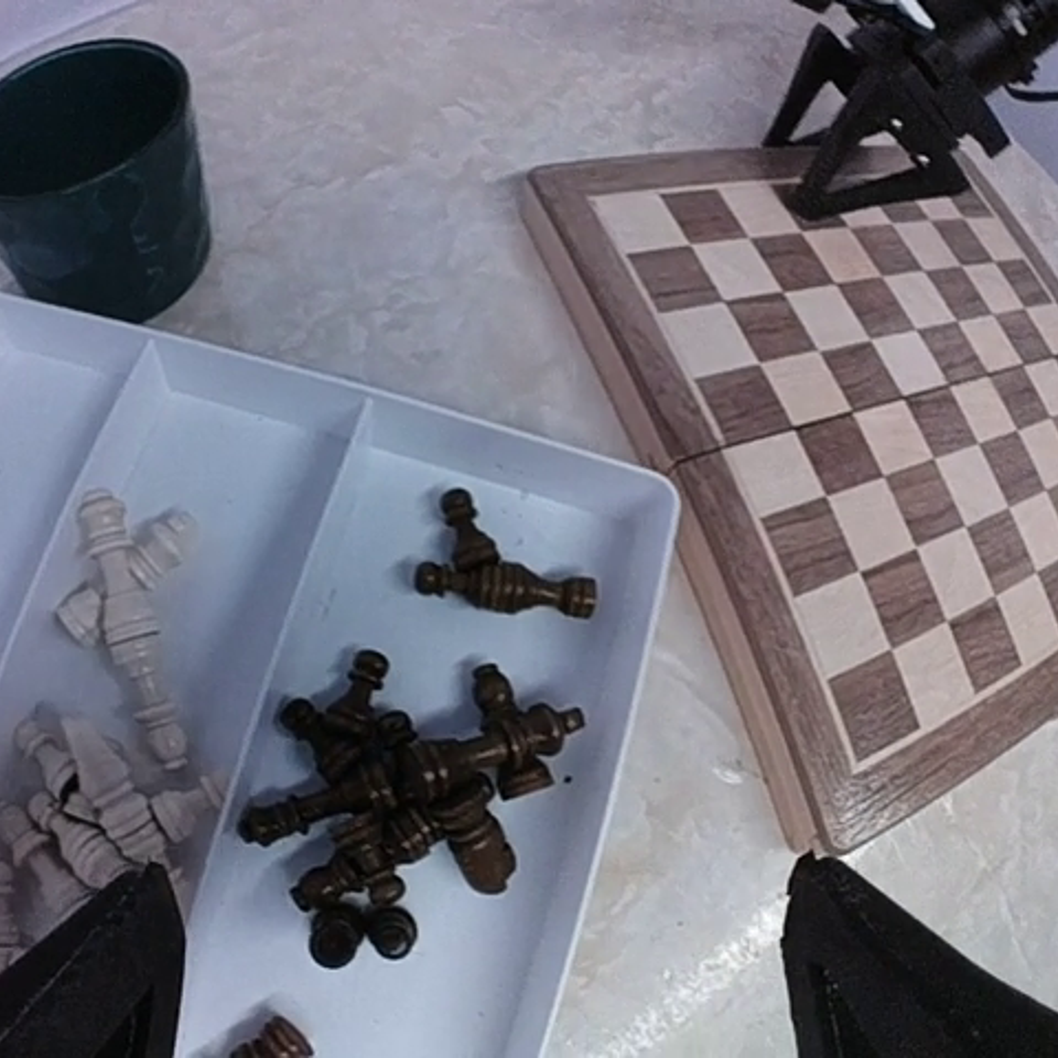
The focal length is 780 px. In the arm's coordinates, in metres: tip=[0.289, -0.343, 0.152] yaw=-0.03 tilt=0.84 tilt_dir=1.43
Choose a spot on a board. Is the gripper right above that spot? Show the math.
Board: at (865, 441)
Where the gripper would land: (423, 865)
Error right in the image ≈ 0.167 m
Error up in the image ≈ 0.143 m
Image right, in the arm's axes = (cos(yaw), sin(yaw)) = (cos(-0.03), sin(-0.03)) = (1.000, -0.030)
Image up, in the arm's axes = (-sin(yaw), cos(yaw)) = (0.030, 1.000)
Move = error right × image right + error up × image up = 0.167 × (1.000, -0.030) + 0.143 × (0.030, 1.000) = (0.171, 0.138) m
Goal = tip + move = (0.289, -0.343) + (0.171, 0.138) = (0.460, -0.205) m
Length of the move = √(0.171² + 0.138²) = 0.220 m
Lined up (within 0.02 m)? 0.220 ≥ 0.02, so no
